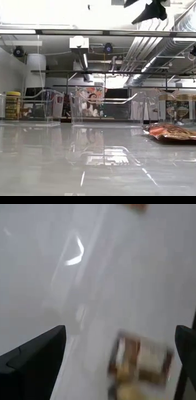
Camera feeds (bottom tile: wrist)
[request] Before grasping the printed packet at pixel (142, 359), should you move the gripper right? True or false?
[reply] True.
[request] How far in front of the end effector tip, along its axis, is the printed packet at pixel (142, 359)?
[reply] 18.1 cm.
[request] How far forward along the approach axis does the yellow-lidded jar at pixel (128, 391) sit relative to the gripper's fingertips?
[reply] 11.9 cm.
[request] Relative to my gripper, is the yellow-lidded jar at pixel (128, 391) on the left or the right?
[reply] Right.
